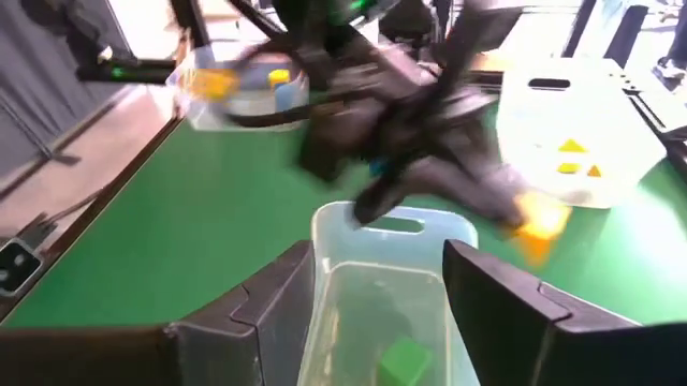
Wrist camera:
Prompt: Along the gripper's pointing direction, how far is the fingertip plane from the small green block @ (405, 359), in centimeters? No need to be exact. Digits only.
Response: 11

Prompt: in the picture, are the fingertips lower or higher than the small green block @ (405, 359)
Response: higher

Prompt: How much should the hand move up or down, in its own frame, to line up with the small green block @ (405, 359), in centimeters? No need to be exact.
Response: 15 down

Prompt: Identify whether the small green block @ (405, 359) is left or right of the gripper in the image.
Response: right

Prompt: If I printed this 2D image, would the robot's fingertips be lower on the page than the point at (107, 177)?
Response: yes

